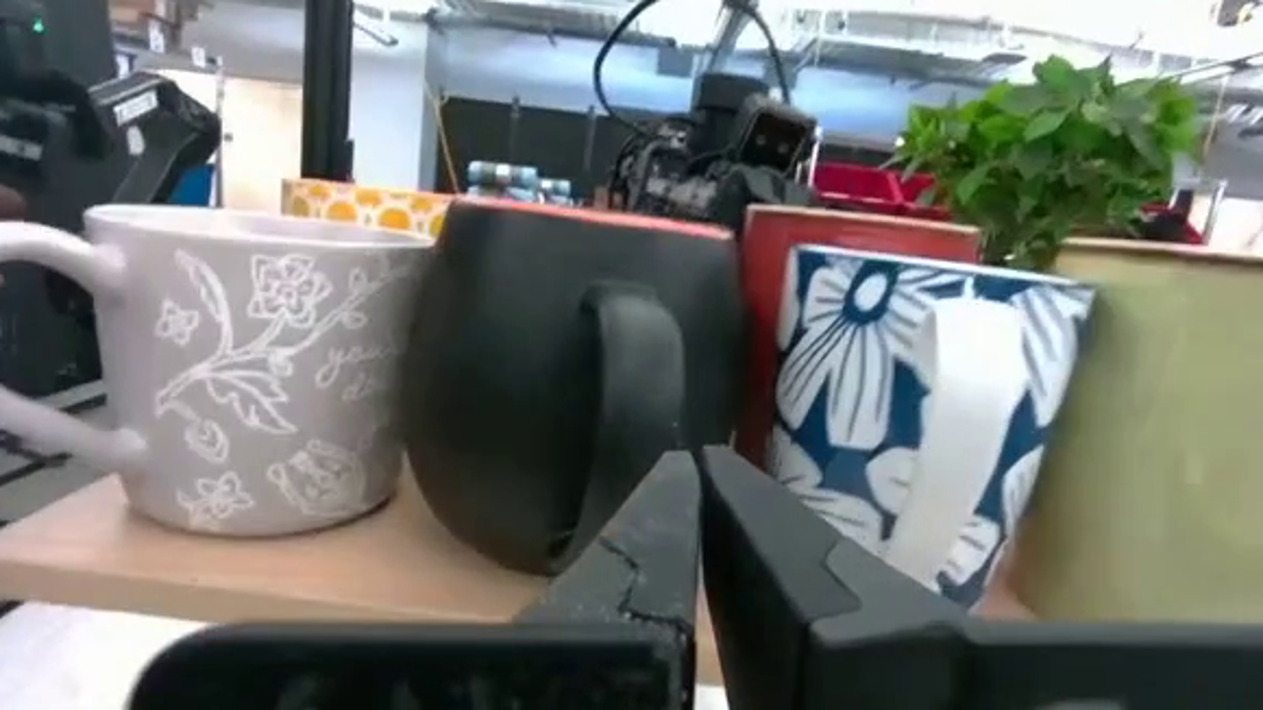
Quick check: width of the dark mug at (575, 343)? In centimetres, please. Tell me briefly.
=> Best guess: 9.4 cm.
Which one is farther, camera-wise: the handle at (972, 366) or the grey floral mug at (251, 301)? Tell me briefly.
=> The grey floral mug, by depth.
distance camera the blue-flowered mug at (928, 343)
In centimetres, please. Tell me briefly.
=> 15.9 cm from the camera.
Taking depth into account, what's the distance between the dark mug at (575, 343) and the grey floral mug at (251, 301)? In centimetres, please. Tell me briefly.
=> Just about 8.6 cm.
